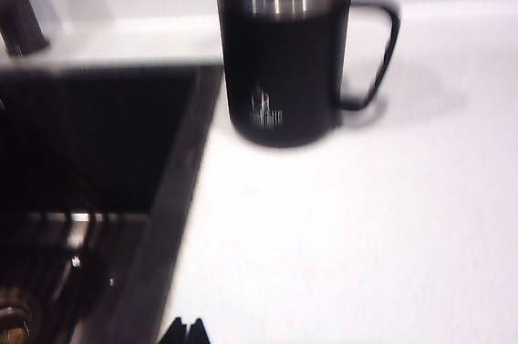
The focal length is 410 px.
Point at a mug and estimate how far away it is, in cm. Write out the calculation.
Location: (285, 57)
Edges: (222, 52), (393, 52)
Apparent size = 393 - 222 = 171 px
True size ~ 11.0 cm
Distance from the camera = focal length * true size / apparent size = 410 * 11.0 / 171 = 26.4 cm
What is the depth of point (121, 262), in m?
0.49
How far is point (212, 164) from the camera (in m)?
0.30
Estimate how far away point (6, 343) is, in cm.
46.4
